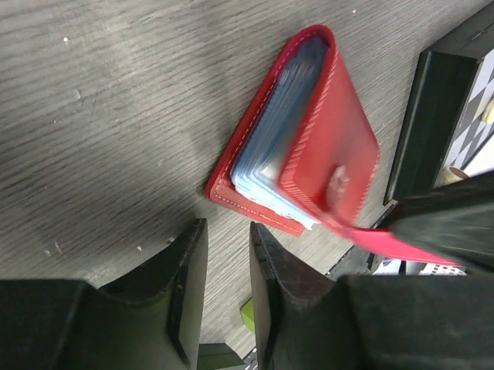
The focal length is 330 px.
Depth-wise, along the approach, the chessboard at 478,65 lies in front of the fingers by 12 centimeters.
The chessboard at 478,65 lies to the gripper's right.
